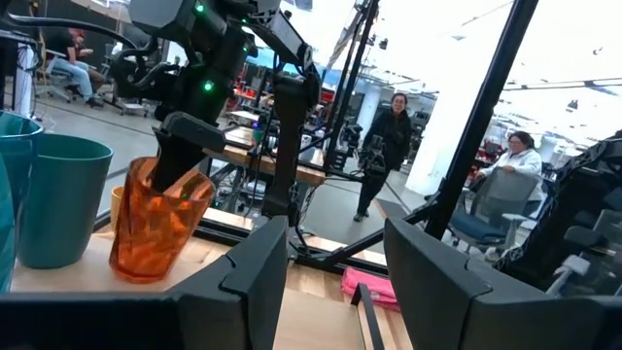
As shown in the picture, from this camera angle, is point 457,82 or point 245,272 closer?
point 245,272

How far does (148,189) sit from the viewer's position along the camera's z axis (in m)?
0.301

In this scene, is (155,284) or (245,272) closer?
(245,272)

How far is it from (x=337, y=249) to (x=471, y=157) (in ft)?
1.234

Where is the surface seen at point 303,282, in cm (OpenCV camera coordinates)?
(-2.1, 23.1, 69.3)

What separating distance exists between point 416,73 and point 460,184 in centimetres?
461.8

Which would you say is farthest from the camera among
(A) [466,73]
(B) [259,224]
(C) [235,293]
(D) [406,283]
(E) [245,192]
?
(A) [466,73]

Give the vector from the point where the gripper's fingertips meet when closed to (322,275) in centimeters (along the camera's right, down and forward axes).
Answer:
(1.1, 21.3, 63.3)

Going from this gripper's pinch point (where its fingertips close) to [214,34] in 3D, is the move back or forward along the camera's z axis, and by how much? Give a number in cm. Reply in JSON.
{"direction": "forward", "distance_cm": 20.1}

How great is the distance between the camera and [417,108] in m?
5.129

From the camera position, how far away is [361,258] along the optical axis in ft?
2.673

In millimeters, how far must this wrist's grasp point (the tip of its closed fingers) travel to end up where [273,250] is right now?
36

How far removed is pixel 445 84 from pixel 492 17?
3.341ft

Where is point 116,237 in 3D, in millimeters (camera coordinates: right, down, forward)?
(-205, 63, 325)

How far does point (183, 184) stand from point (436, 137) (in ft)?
16.351

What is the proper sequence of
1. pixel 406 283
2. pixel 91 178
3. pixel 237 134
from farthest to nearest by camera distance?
1. pixel 237 134
2. pixel 91 178
3. pixel 406 283

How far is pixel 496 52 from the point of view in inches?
25.61

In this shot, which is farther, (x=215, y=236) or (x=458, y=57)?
(x=458, y=57)

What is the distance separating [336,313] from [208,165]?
162.0 cm

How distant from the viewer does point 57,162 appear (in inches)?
11.09

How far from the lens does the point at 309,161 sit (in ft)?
6.366

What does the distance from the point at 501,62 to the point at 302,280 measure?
623 mm

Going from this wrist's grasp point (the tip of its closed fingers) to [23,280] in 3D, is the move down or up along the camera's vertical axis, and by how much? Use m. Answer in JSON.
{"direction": "down", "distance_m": 0.078}

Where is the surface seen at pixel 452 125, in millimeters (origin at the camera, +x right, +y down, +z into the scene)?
(2104, -779, 4734)

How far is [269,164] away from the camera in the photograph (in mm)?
1754

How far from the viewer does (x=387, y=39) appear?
15.423 feet

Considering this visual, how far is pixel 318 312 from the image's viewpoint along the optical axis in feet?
1.223
